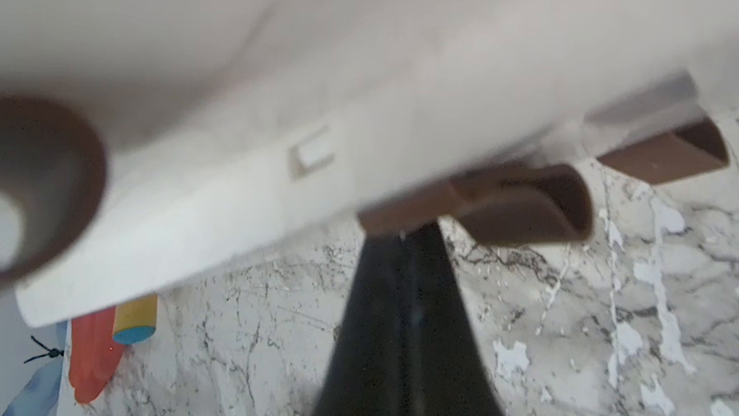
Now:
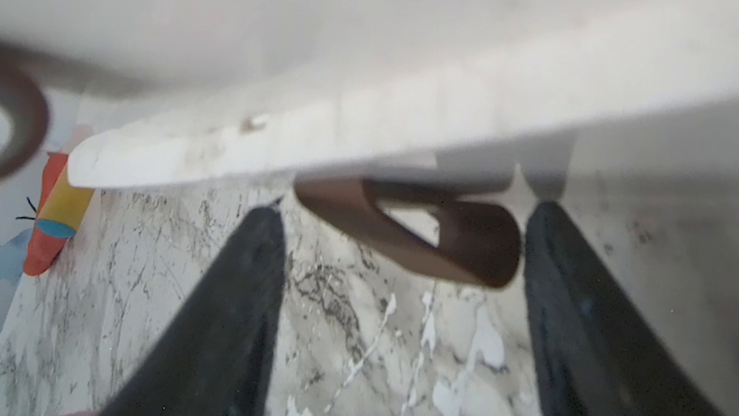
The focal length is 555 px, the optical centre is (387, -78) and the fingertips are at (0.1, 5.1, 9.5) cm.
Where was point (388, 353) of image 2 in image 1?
[582, 265]
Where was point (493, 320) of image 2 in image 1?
[666, 203]
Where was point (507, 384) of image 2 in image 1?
[694, 238]
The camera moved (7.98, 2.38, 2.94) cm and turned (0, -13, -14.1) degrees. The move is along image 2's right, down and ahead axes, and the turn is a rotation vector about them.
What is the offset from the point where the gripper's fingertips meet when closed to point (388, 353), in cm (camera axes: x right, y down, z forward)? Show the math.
Match in image 1: (582, 265)
Lens distortion: small
With the camera's turn undone = (582, 265) rotated by (0, 13, 14.1) degrees = (633, 355)
Parallax in x = 633 - 388 = 245 px
Pixels from centre = 633 - 387 = 246 px
Depth = (focal length * move right - pixels from centre * move ahead) / parallax = (555 * 7.98 - 246 * 2.94) / 245 = (4428.9 - 723.24) / 245 = 3705.66 / 245 = 15.1 cm
Right of the camera ≈ 0.0 cm
Down from the camera ≈ 11.0 cm
From the fingertips = (right, down, depth) - fingertips = (0.0, 11.0, 15.1) - (0.1, 5.1, 9.5) = (-0.1, 5.9, 5.6) cm
Is that point where the fingertips would close? no
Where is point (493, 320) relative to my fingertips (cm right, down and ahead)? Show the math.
Match in image 1: (666, 203)
Lens distortion: small
With the camera's turn undone = (666, 203) rotated by (0, 13, 14.1) degrees = (751, 327)
Parallax in x = 751 - 493 = 258 px
Pixels from centre = 751 - 387 = 364 px
Depth = (focal length * move right - pixels from centre * move ahead) / parallax = (555 * 7.98 - 364 * 2.94) / 258 = (4428.9 - 1070.16) / 258 = 3358.74 / 258 = 13.0 cm
Right of the camera ≈ 2.5 cm
Down from the camera ≈ 8.7 cm
From the fingertips = (right, down, depth) - fingertips = (2.5, 8.7, 13.0) - (0.1, 5.1, 9.5) = (2.4, 3.6, 3.5) cm
Is that point where the fingertips would close? no
